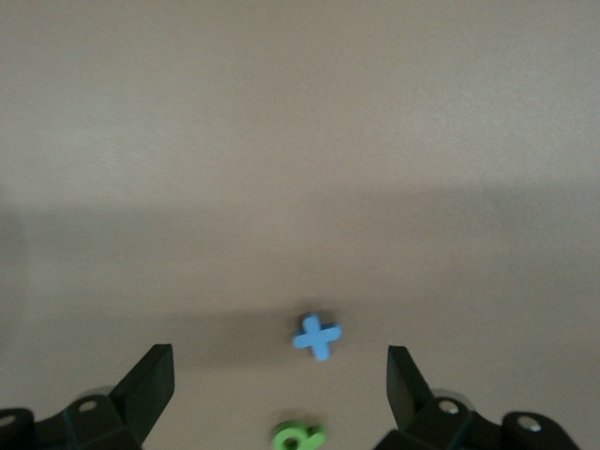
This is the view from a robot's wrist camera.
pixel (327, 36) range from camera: 0.21 m
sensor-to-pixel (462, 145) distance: 0.22 m
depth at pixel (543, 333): 0.23 m
